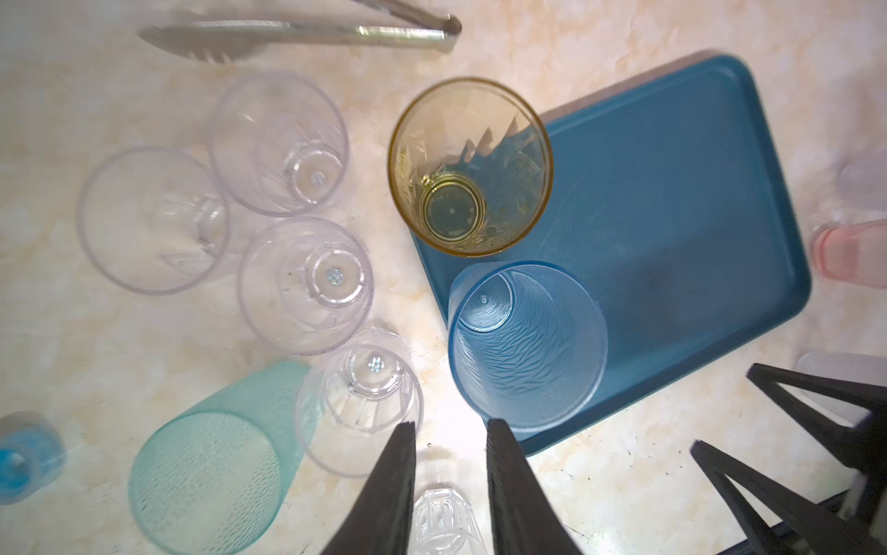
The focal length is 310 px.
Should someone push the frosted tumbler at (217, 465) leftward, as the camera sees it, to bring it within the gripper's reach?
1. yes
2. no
2. no
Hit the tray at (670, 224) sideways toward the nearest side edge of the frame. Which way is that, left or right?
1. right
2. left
1. right
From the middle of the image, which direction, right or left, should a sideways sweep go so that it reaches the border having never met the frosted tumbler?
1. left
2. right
2. right
